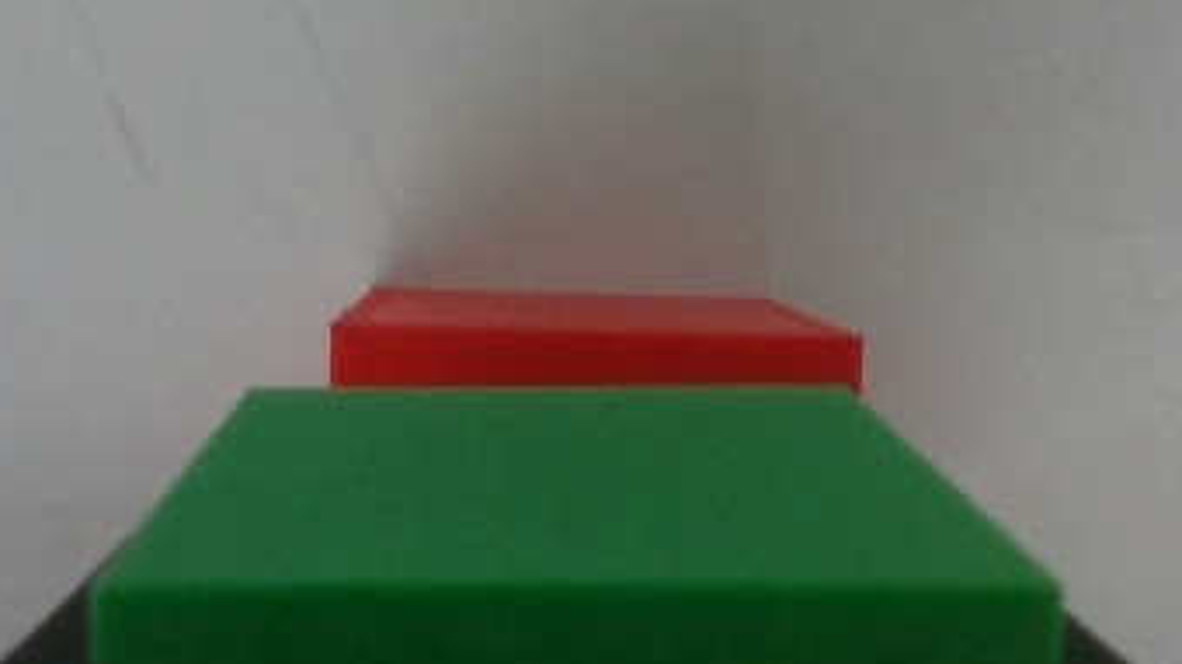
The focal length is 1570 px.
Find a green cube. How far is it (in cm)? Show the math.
Location: (582, 644)
Endpoints: (92, 636), (1062, 636)
Size in the image = 1062 - 92 = 970 px
Real size ≈ 5.8 cm
Depth = focal length · real size / size in the image = 1570 · 5.8 / 970 = 9.4 cm
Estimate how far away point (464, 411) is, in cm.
13.5
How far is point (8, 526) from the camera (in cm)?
19.9
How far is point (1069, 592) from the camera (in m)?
0.20
